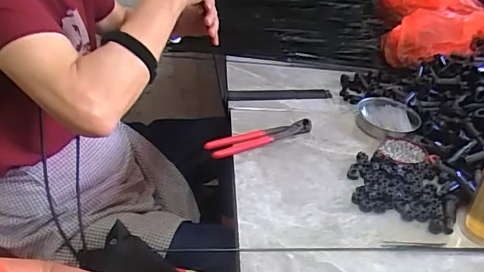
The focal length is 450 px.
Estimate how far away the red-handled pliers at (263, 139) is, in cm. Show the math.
Edges: (207, 151), (311, 125)
Real size parallel to the image plane ≈ 18.5 cm
Size in pixels = √((311 - 207)² + (151 - 125)²) = 107 px
Distance = focal length · real size / size in pixels = 450 · 18.5 / 107 = 77.8 cm
